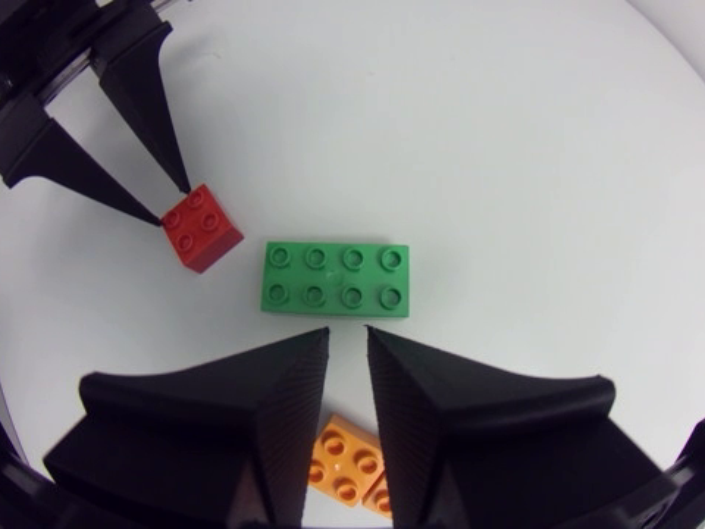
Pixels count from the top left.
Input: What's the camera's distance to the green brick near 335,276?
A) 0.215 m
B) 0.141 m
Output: B)
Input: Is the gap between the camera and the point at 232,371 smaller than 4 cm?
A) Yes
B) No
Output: B)
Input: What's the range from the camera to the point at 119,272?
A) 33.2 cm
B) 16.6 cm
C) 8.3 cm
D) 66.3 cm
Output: B)
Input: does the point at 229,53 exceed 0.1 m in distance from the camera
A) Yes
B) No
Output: A)
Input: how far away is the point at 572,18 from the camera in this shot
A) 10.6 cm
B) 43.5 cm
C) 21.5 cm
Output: C)
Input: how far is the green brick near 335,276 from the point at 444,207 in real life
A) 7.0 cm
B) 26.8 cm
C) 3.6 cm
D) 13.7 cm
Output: A)
